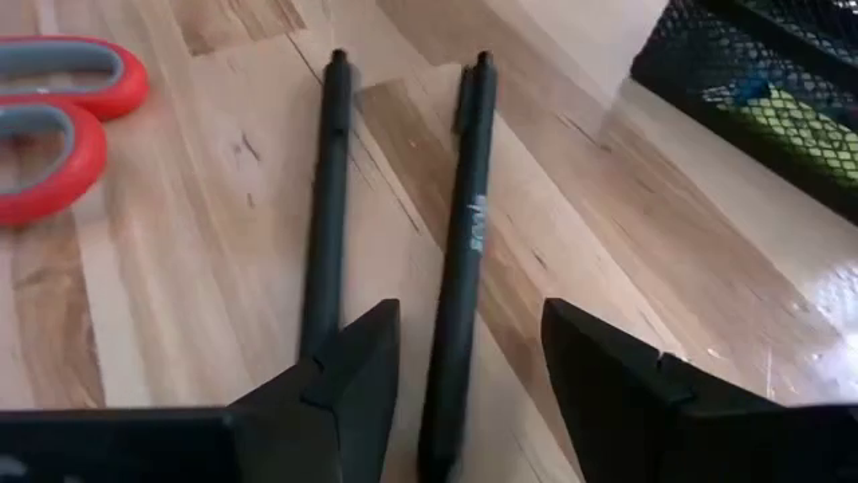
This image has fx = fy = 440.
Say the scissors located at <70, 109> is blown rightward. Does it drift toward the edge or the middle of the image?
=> The middle
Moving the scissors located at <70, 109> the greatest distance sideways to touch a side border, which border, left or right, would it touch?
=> Right
